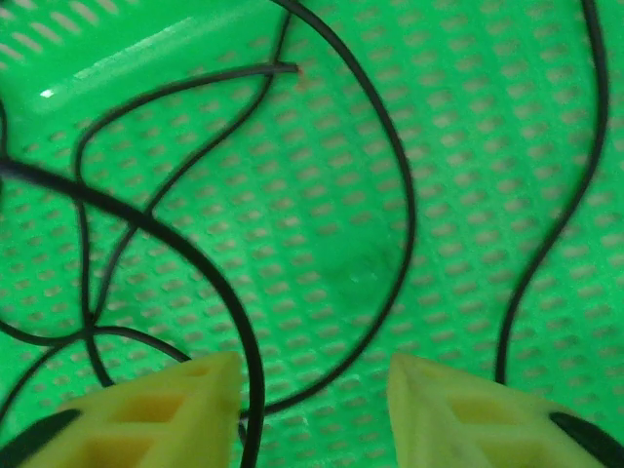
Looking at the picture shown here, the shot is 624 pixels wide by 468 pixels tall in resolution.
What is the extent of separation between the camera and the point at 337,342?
0.13 meters

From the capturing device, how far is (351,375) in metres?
0.13

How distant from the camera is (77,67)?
0.414ft

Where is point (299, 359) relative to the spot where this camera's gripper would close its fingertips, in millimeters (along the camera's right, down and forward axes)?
(-5, 9, 37)

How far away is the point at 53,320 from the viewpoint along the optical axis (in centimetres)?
14.1

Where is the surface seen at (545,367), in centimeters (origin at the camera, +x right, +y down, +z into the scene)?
(7.5, 4.2, 12.0)

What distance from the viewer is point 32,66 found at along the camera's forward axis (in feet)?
0.40

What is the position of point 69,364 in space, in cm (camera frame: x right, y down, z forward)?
(-9.0, 4.9, 14.3)

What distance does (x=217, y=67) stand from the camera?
0.12 meters

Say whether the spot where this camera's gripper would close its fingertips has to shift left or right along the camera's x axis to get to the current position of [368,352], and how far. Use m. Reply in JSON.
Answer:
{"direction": "right", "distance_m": 0.018}

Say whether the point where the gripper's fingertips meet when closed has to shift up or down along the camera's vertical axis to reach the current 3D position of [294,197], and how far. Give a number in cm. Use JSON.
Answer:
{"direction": "up", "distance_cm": 4.5}

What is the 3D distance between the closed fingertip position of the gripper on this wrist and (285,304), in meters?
0.04

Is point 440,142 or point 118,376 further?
point 118,376

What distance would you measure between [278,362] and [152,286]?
51 millimetres

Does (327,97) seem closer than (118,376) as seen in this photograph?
Yes

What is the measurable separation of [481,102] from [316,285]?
76mm

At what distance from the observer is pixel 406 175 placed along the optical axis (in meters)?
0.12

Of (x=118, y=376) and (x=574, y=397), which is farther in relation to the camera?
(x=118, y=376)

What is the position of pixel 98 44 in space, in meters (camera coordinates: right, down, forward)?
(-0.067, -0.060, 0.121)

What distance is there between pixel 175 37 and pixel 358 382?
0.13 metres

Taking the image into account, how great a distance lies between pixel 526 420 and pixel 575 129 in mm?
90

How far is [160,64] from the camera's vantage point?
124 mm

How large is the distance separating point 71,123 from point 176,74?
1.64 inches

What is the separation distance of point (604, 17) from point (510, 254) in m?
0.07

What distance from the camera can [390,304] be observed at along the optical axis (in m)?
0.12
